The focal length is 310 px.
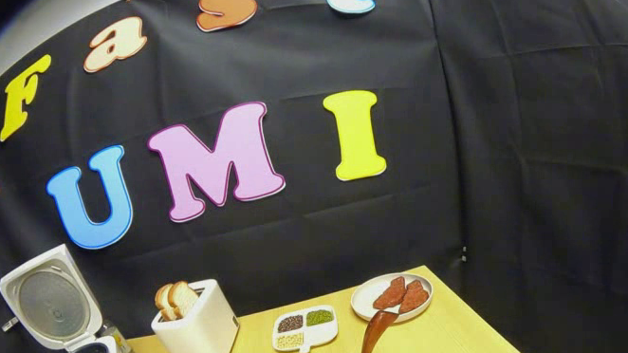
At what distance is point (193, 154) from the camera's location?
85.9cm

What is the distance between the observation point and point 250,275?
884mm

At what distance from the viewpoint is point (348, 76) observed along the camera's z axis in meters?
0.915

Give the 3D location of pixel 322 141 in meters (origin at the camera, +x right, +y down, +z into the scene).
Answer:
(0.022, -0.118, 0.908)

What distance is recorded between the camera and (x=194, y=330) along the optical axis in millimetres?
526

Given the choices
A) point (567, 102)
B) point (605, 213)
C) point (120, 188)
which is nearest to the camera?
point (605, 213)

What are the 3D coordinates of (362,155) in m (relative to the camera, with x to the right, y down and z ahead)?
(0.147, -0.076, 0.924)

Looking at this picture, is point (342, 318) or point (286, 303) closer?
point (342, 318)

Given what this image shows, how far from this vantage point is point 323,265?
913 millimetres

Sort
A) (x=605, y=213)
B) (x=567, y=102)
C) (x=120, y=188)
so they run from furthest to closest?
(x=120, y=188) > (x=567, y=102) > (x=605, y=213)

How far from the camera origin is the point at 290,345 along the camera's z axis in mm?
563

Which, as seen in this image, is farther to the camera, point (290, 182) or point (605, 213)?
point (290, 182)

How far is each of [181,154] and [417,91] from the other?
77.3 cm

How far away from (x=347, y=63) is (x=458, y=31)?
41.1 centimetres

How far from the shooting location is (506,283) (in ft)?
2.638

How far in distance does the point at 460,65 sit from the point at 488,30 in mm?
181

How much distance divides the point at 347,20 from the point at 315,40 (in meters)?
0.150

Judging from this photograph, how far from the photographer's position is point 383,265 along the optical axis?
937 mm

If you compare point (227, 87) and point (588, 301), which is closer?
point (588, 301)

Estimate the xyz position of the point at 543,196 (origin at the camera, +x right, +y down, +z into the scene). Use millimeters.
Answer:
(629, 31, 670)

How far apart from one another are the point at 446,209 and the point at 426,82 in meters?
0.511

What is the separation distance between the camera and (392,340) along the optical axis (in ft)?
1.652

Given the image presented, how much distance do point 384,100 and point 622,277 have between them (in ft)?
2.978
